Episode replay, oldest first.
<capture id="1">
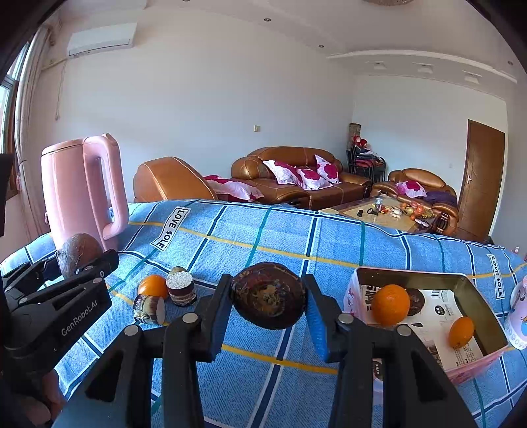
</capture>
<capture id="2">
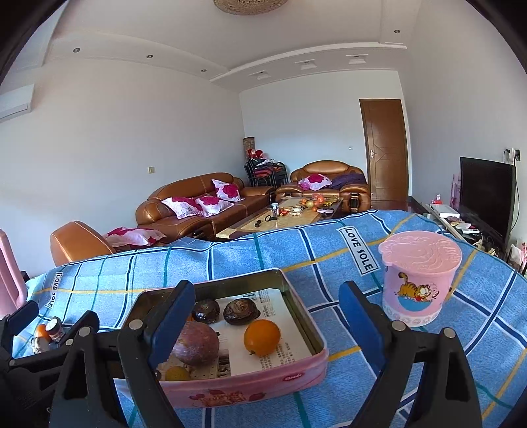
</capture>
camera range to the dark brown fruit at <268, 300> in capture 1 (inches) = 4
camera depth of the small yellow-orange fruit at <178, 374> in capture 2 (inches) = 5
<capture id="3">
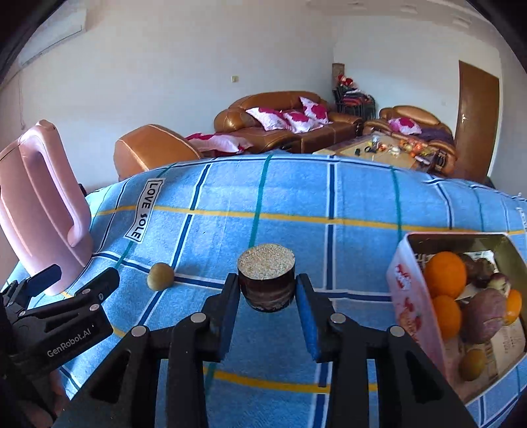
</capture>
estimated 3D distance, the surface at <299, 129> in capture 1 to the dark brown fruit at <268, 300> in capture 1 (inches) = 129
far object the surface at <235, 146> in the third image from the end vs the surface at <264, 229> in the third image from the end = surface at <235, 146> in the third image from the end
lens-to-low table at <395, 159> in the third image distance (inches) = 47
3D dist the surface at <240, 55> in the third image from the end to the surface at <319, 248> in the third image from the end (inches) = 111
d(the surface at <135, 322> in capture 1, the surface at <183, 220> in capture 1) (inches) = 8
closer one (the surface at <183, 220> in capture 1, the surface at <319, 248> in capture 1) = surface at <319, 248> in capture 1
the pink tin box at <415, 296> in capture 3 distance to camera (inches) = 4
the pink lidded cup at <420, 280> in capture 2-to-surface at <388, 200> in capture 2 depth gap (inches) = 134
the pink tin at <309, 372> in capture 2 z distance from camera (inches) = 5
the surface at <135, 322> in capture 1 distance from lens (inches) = 7
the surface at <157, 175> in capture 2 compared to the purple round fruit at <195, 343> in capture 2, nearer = purple round fruit at <195, 343> in capture 2
